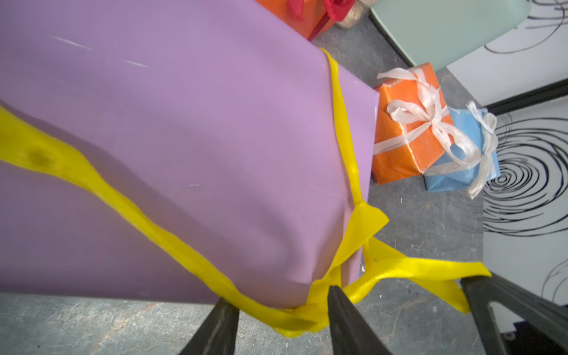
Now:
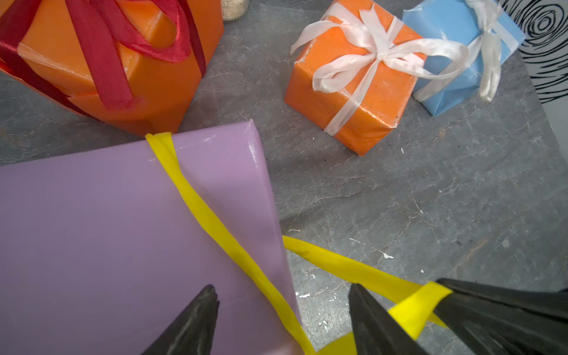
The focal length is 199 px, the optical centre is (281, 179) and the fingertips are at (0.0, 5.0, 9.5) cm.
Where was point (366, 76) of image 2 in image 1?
[419, 127]
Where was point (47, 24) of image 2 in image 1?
out of view
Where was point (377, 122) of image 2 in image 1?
[412, 162]
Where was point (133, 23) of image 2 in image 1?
out of view
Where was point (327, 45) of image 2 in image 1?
[406, 89]
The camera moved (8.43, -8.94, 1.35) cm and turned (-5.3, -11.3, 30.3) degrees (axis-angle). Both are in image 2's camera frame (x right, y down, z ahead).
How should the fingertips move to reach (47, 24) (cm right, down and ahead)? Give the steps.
Same point in image 1: out of view, so can't triangulate
Estimated depth ≈ 14.3 cm
Right of the camera ≈ -16.9 cm
Down from the camera ≈ -10.5 cm
Offset = (right, down, depth) − fingertips = (-16.9, -10.5, 14.3) − (0.0, 5.0, 9.5) = (-16.9, -15.5, 4.8) cm
Between the fingers? no
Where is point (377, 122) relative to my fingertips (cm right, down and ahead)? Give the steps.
Same point in image 1: (412, 162)
Lens distortion: small
Corrected for the turn = (412, 162) rotated by (5.3, 11.3, -30.3) degrees = (442, 51)
Disparity in y = 51 − 122 = -71 px
Pixels from centre = 51 − 179 = -128 px
Depth = (focal length × move down − pixels from centre × move ahead) / disparity = (199 × (-8.94) − (-128) × 1.35) / (-71) = (-1779.06 − (-172.8)) / (-71) = -1606.26 / (-71) = 22.6 cm
Right of the camera ≈ 10.9 cm
Down from the camera ≈ -6.1 cm
Offset = (right, down, depth) − fingertips = (10.9, -6.1, 22.6) − (0.0, 5.0, 9.5) = (10.9, -11.1, 13.1) cm
Between the fingers? no
